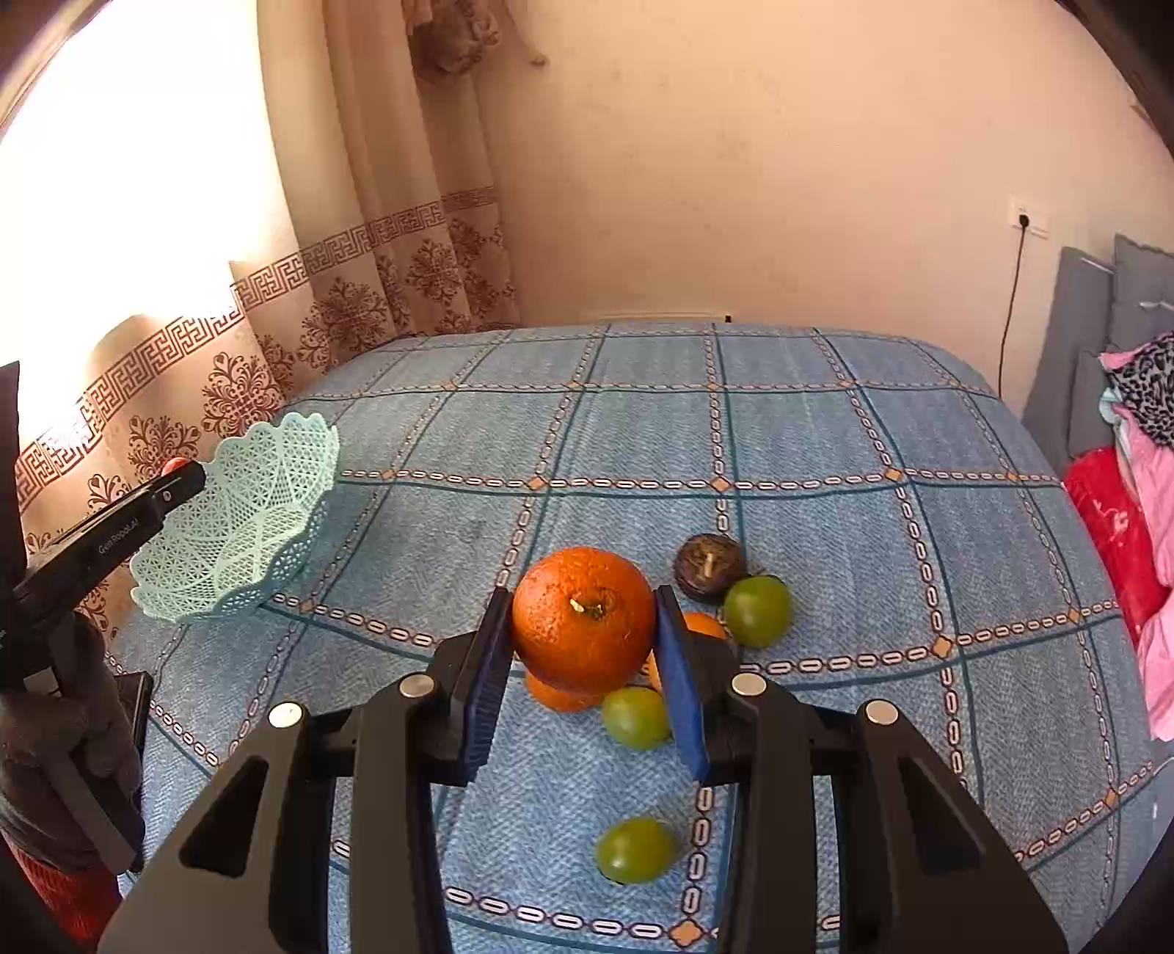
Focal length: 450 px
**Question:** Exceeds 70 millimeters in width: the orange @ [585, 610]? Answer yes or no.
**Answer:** No

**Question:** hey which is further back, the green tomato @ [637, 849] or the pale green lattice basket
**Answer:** My answer is the pale green lattice basket.

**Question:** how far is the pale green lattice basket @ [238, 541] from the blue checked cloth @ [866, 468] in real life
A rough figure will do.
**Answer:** Roughly 498 millimeters in a straight line.

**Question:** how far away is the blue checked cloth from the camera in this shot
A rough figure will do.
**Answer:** Roughly 275 millimeters.

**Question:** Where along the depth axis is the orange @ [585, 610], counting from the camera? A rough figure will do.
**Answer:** I'd estimate 104 millimeters.

